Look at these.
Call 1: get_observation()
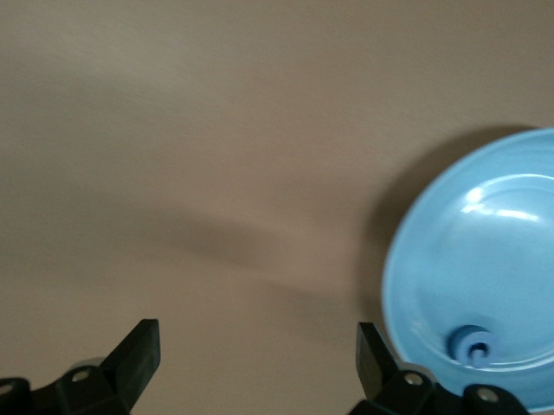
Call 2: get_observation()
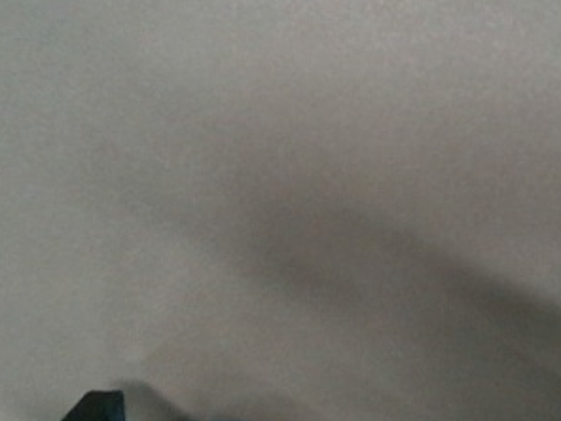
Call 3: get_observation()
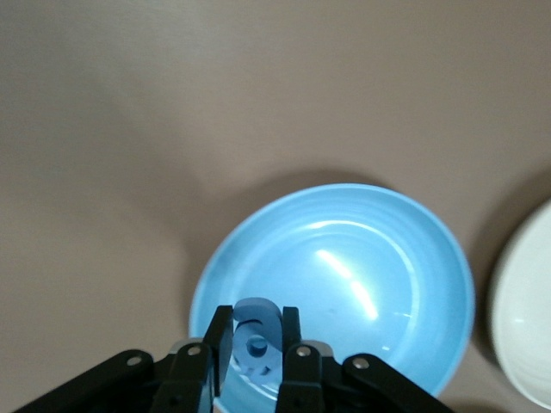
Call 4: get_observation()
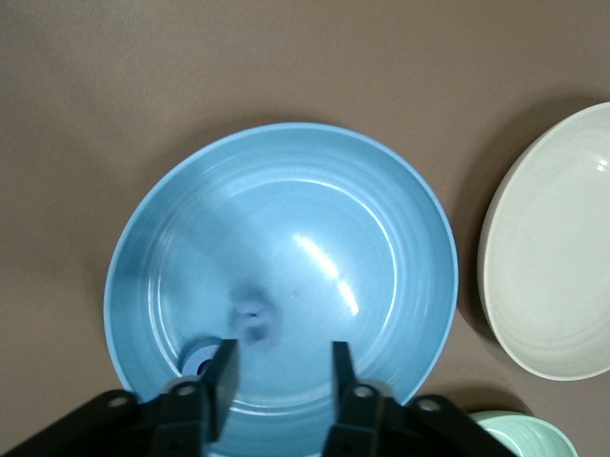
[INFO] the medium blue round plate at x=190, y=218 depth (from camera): 7.8 in
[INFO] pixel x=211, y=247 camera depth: 8.1 in
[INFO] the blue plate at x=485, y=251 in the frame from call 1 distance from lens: 9.3 in
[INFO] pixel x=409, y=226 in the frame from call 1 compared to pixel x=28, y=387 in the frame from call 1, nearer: Pixel x=28, y=387 in the frame from call 1
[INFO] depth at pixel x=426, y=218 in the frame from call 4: 8.7 in
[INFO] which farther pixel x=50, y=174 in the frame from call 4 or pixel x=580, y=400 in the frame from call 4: Pixel x=580, y=400 in the frame from call 4
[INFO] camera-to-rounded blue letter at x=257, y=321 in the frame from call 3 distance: 6.1 in
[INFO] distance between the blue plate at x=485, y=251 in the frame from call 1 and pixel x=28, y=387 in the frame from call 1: 10.3 in
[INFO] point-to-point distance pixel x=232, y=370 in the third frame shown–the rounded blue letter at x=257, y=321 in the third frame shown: 4.2 in
